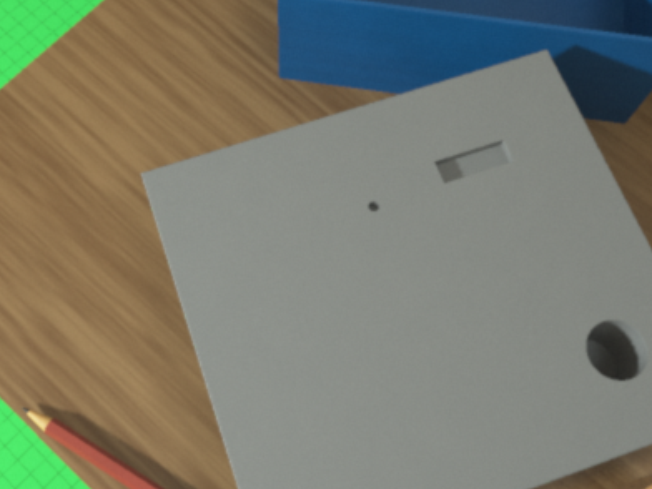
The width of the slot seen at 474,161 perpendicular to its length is 1.2 cm.
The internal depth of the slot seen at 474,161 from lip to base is 0.5 cm.
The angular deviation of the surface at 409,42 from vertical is 0°.
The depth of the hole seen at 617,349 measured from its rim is 3.6 cm.
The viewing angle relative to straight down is 20°.
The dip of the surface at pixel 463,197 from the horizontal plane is 0°.
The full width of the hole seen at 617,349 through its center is 2.6 cm.
